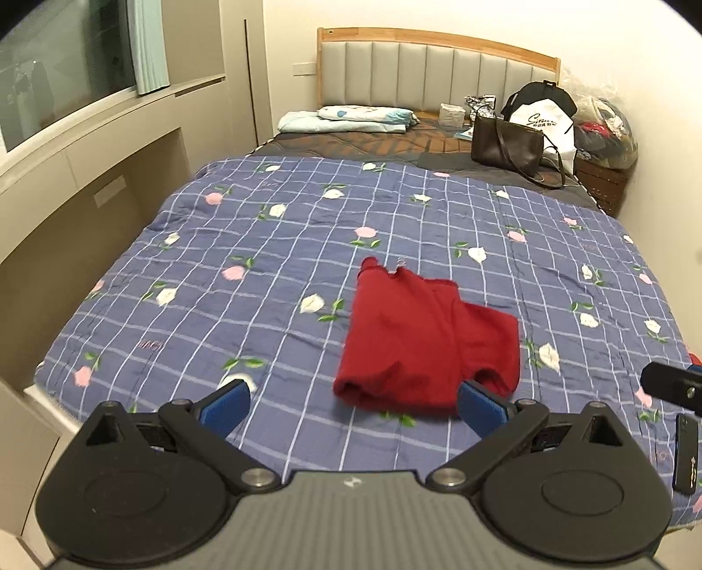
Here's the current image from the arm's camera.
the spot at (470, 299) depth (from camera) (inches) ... 24
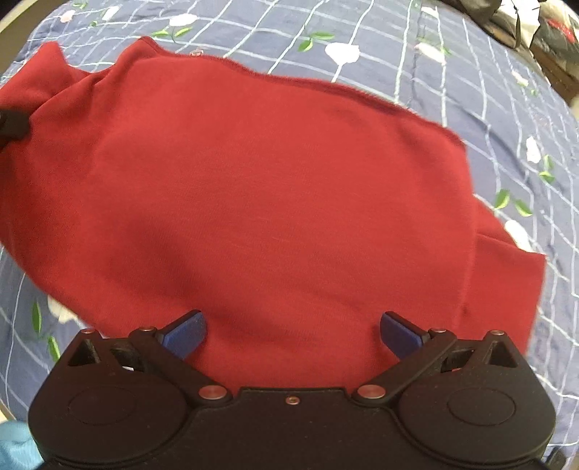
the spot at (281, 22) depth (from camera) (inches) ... 11
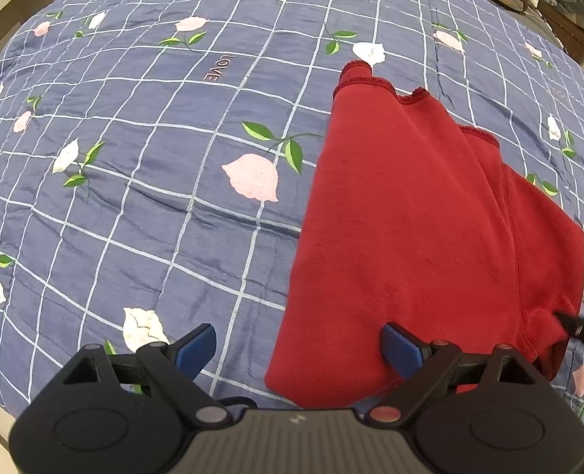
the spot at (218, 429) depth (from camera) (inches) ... 2
